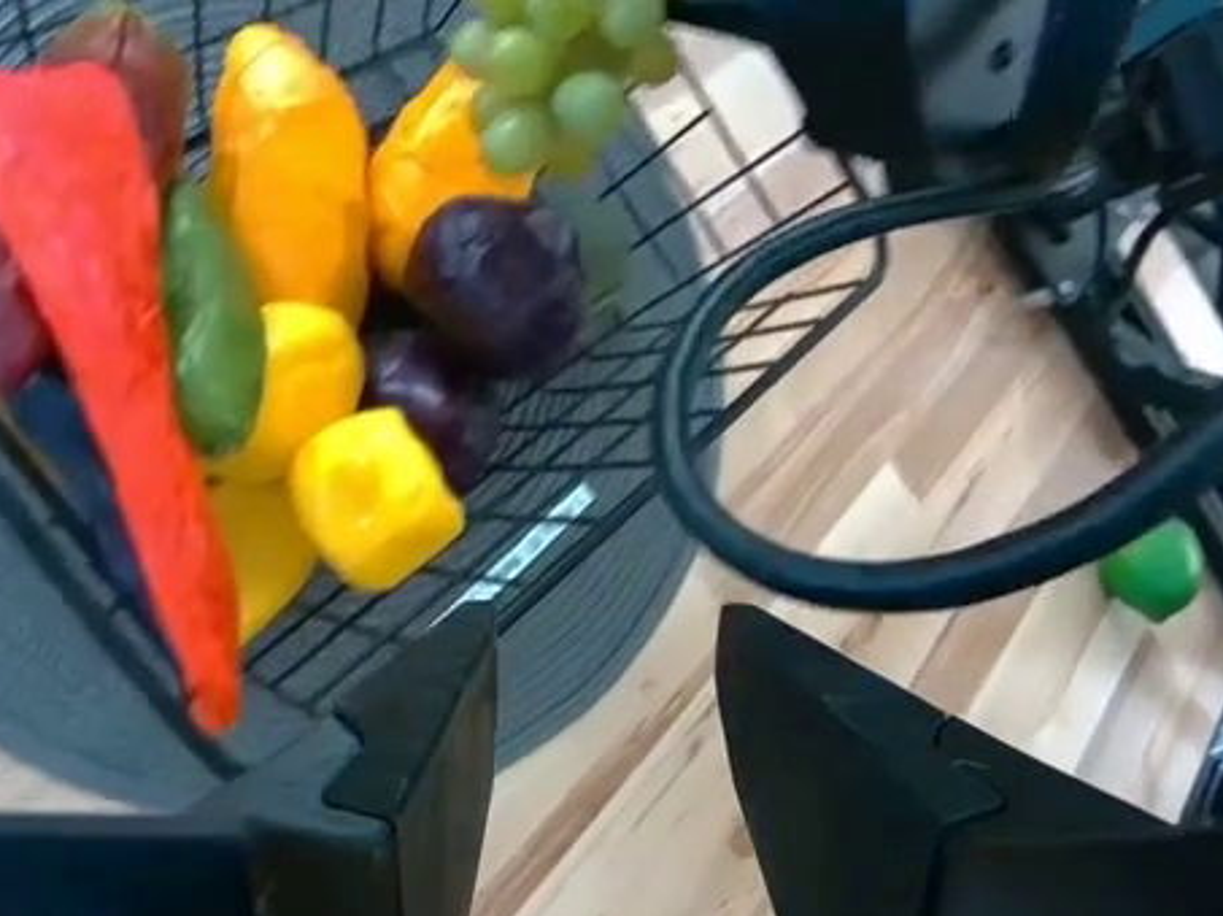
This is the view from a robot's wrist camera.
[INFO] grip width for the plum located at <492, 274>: 59 millimetres
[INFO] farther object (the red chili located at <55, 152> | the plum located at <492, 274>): The plum
